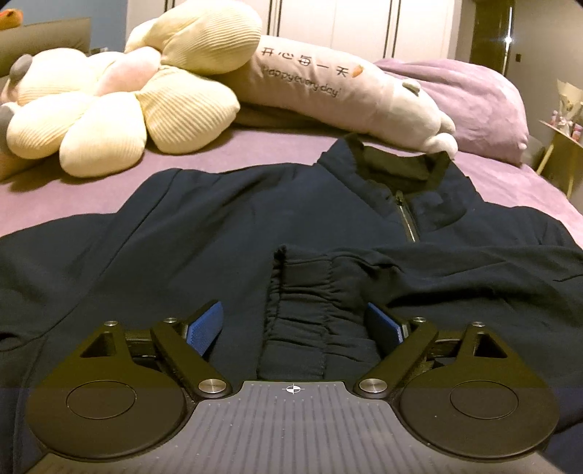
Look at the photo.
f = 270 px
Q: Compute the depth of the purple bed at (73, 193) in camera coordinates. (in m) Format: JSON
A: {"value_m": 0.264}
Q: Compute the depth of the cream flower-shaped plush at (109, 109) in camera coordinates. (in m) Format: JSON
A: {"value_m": 0.309}
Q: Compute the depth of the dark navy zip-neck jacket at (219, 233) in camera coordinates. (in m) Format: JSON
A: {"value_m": 0.187}
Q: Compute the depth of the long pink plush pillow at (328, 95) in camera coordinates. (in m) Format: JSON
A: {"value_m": 0.421}
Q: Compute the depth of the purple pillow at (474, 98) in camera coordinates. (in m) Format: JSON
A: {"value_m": 0.497}
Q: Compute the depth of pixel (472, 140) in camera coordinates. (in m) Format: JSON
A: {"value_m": 0.519}
